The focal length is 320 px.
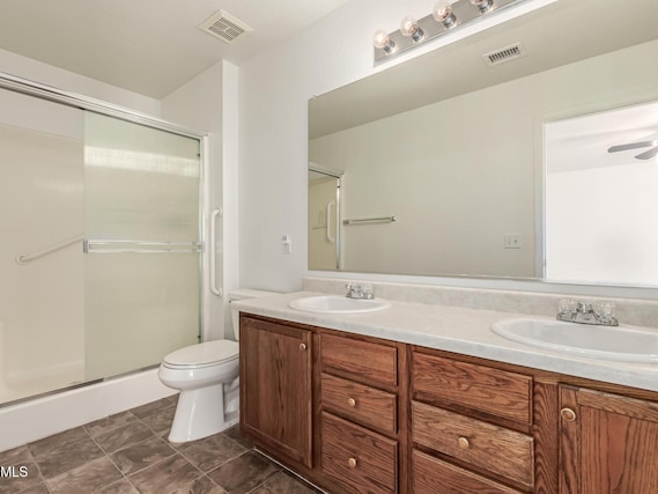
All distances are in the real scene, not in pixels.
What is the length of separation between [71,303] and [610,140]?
360cm

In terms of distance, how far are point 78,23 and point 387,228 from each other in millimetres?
2325

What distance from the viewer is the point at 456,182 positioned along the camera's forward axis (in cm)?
154

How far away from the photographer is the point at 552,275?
1300mm

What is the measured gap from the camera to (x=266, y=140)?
90.9 inches

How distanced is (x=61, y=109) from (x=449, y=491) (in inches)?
140

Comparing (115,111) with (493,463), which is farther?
(115,111)

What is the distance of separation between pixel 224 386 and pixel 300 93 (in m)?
1.92

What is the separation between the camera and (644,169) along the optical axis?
3.78 feet

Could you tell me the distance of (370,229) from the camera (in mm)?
1813

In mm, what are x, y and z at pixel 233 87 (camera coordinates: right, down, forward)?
(-751, -1240, 2491)

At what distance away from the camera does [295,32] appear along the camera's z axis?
83.6 inches

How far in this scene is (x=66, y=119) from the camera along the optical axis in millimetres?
2583

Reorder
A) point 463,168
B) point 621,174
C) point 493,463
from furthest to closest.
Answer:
1. point 463,168
2. point 621,174
3. point 493,463

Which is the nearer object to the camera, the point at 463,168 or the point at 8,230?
the point at 463,168

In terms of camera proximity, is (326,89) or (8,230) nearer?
(326,89)

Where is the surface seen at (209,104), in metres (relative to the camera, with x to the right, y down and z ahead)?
(-0.95, -1.13, 2.55)

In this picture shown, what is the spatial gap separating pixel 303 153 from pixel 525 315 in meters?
1.50

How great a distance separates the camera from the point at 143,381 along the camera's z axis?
219 centimetres

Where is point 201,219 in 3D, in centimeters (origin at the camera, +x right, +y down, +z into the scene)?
(-102, -22, 254)

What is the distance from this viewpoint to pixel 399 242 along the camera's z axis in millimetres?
1713

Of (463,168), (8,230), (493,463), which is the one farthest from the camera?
(8,230)

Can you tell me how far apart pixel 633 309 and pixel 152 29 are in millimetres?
2860
